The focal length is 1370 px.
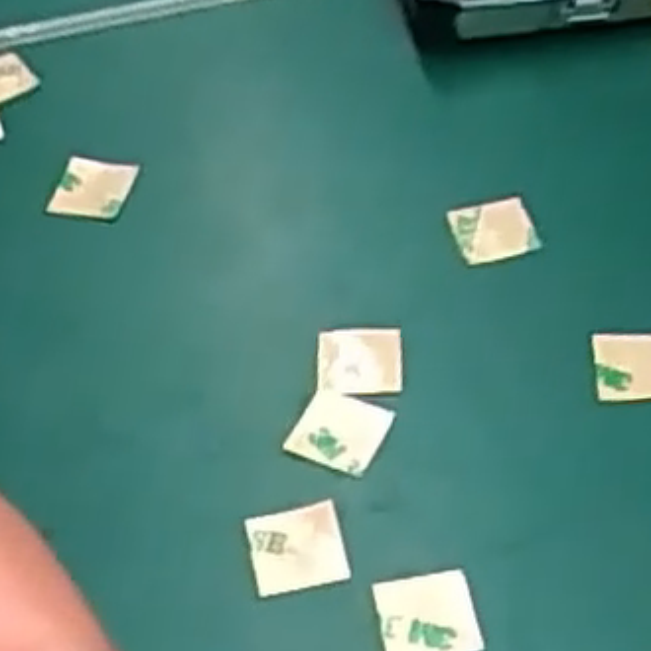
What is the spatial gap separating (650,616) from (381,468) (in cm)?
5.2

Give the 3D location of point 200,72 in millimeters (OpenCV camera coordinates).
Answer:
(-28, -57, 315)

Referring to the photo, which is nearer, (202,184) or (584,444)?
(584,444)

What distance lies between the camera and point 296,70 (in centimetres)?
31.1

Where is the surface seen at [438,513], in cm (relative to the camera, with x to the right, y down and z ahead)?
(1.9, 3.2, 23.0)

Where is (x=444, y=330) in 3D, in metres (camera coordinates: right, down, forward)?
(0.023, 0.001, 0.258)

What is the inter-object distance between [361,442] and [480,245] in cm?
5.2

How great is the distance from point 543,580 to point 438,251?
0.077 metres

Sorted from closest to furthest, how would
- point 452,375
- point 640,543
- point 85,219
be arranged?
point 640,543, point 452,375, point 85,219

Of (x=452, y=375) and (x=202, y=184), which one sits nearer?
(x=452, y=375)

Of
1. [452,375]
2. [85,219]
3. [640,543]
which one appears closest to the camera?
[640,543]

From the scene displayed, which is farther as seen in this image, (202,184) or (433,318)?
(202,184)

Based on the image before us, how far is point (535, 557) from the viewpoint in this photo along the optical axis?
0.223 meters

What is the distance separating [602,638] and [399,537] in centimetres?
3.7

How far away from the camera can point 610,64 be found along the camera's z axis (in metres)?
0.303

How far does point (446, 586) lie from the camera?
220 mm

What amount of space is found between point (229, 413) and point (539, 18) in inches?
4.66

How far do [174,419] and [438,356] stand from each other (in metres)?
0.050

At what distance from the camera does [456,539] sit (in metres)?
0.226

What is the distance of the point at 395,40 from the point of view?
313mm

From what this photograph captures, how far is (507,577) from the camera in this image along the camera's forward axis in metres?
0.222

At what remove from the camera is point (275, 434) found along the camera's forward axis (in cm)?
24.2
